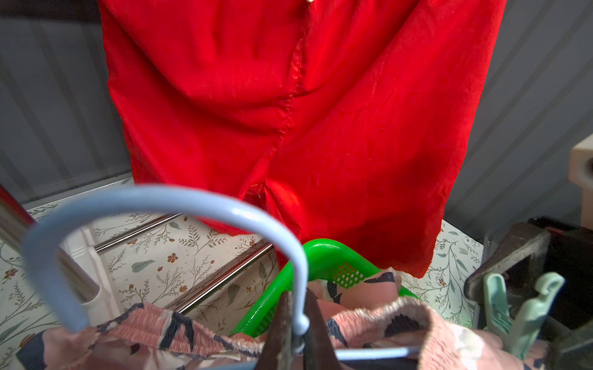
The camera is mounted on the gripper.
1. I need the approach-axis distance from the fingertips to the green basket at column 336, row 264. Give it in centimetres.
19.1
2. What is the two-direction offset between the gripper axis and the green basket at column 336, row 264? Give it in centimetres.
6.8 to the right; 17.9 down
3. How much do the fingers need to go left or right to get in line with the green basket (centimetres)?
6.8 to the right
